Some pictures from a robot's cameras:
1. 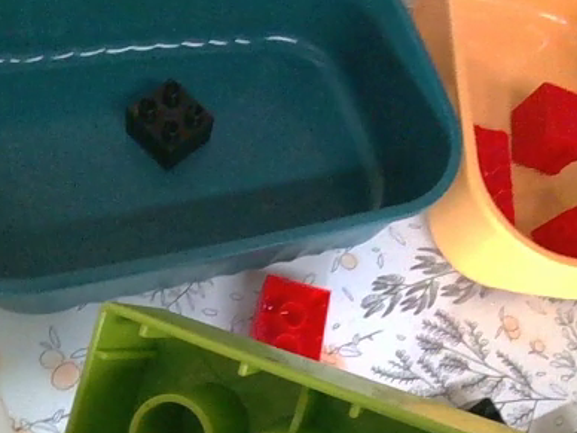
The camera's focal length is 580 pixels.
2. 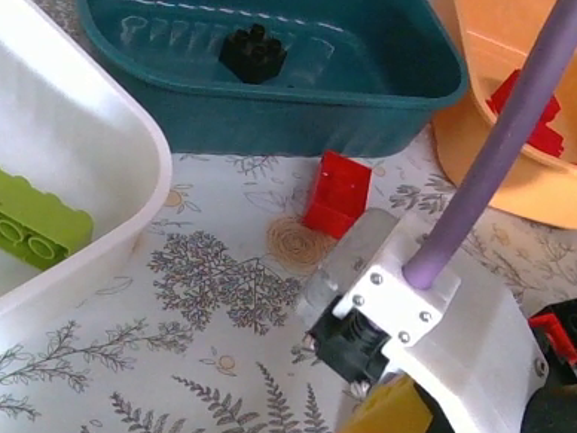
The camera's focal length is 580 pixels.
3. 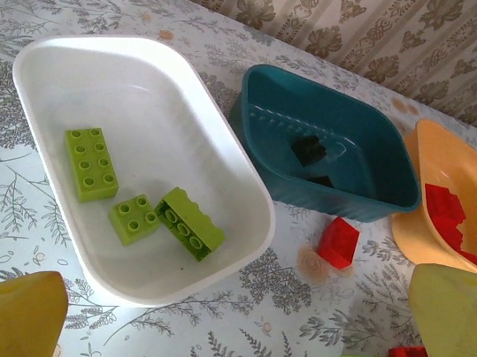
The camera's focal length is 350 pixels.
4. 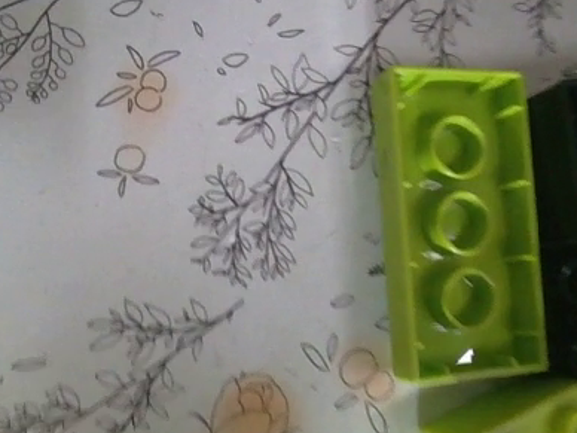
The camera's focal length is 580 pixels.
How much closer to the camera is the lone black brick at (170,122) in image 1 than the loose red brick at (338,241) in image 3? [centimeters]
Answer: 9.1 centimetres
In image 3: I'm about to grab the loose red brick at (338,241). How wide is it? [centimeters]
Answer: 3.7 centimetres
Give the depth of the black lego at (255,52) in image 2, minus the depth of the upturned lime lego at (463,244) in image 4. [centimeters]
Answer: 26.0 centimetres
